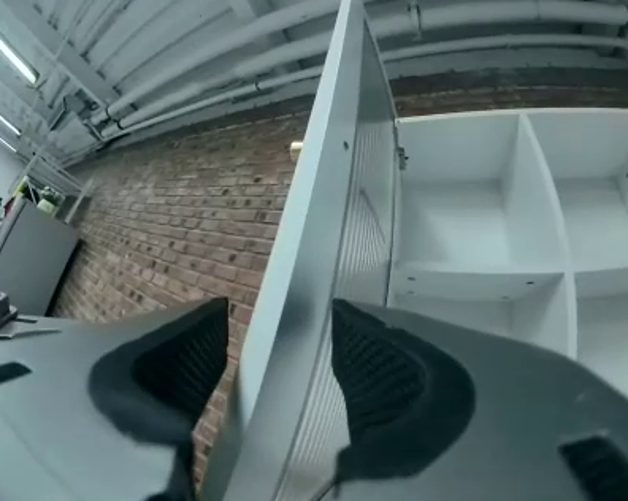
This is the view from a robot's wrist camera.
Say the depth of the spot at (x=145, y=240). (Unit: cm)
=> 108.7 centimeters.
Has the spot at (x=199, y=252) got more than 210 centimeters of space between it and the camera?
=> No.
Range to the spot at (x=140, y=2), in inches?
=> 29.2 inches.
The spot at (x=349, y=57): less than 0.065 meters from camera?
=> No.
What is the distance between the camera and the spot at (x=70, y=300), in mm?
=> 1165 millimeters.
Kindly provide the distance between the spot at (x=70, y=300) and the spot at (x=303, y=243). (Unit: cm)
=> 194.6 centimeters.
